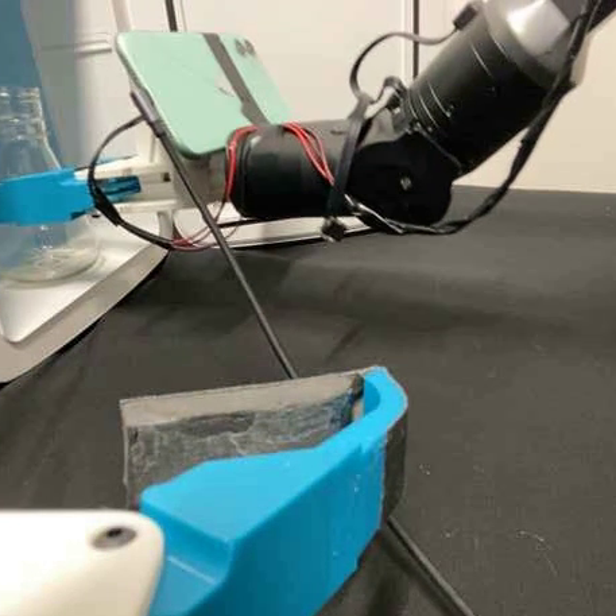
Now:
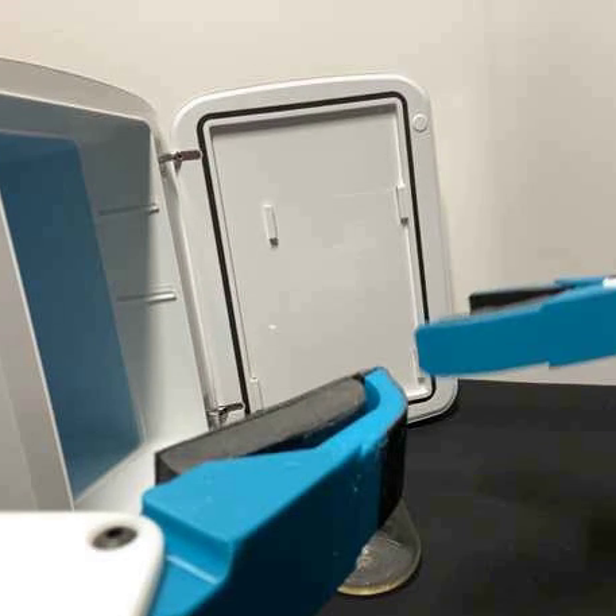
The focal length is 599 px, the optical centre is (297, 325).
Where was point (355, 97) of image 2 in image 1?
out of view
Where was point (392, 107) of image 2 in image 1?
out of view
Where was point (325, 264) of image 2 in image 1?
[298, 21]
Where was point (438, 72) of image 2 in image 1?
out of view
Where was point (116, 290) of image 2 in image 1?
[38, 36]
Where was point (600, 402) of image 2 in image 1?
[590, 211]
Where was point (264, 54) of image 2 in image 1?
out of view
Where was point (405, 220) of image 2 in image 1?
out of view
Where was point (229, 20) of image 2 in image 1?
out of view
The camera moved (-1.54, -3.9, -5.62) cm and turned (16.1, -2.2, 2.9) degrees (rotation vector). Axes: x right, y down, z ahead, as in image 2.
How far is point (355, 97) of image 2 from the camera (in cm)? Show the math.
In image 1: out of view, so can't triangulate
Depth ≈ 56.7 cm
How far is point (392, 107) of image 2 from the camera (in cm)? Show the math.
In image 1: out of view, so can't triangulate
Depth ≈ 57.7 cm
